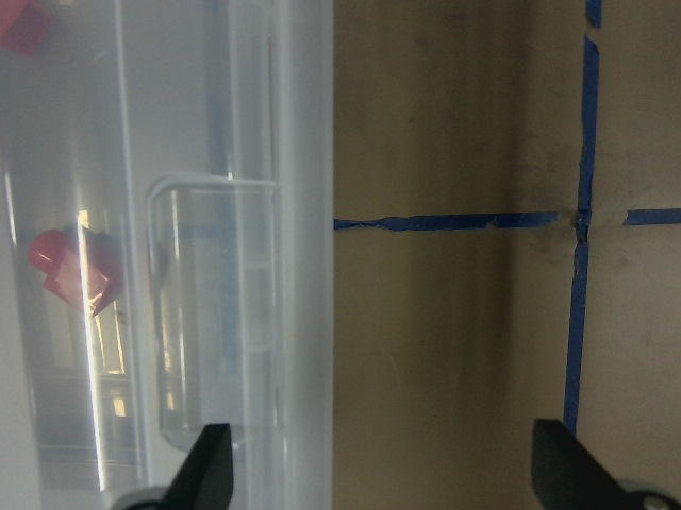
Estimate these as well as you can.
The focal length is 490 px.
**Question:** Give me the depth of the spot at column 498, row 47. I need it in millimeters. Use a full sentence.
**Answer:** The spot at column 498, row 47 lies at roughly 310 millimeters from the camera.

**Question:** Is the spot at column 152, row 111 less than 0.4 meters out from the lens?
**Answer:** Yep

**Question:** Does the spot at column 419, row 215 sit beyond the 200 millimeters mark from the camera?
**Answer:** Yep

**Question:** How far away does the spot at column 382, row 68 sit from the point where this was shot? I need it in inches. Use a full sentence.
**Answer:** The spot at column 382, row 68 has a depth from the camera of 12.3 inches.

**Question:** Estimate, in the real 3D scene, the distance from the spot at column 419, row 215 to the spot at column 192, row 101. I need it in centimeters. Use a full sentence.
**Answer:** The distance from the spot at column 419, row 215 to the spot at column 192, row 101 is 16.2 centimeters.

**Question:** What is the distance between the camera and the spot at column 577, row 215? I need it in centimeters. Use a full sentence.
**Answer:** Measured from the camera, the spot at column 577, row 215 is 32.8 centimeters away.

